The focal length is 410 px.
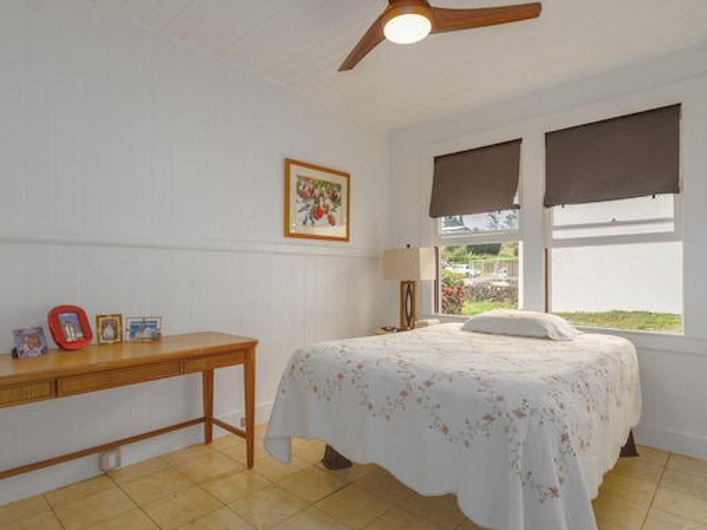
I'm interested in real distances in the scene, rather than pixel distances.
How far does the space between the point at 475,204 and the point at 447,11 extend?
203cm

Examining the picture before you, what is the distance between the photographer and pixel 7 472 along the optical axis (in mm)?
1858

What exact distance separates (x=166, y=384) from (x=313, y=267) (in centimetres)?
147

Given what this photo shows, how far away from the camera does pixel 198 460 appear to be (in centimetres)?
250

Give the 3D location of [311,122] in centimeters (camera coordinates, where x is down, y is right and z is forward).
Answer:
(-121, -36, 353)

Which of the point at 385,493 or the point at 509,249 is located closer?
the point at 385,493

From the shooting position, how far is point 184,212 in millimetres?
2690

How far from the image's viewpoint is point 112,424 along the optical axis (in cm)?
233

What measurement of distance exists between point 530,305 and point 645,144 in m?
1.36

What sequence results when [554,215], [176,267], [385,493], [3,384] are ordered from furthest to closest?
1. [554,215]
2. [176,267]
3. [385,493]
4. [3,384]

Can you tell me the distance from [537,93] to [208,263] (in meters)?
2.87

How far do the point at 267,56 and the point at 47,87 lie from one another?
1.34 metres

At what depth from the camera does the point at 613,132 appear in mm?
3032

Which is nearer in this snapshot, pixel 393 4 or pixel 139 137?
pixel 393 4

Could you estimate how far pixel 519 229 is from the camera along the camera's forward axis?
11.5ft

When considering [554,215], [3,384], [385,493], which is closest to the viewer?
[3,384]

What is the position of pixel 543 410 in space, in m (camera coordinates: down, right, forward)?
(0.50, 0.65, 1.43)

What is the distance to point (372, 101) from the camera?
3609 mm

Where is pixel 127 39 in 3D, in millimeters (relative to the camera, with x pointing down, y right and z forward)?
(-1341, -1344, 2455)

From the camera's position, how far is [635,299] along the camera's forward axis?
3031 mm

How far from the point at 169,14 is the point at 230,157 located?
0.89m

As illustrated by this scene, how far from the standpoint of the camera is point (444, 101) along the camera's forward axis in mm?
3595

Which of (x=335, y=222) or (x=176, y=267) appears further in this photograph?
(x=335, y=222)
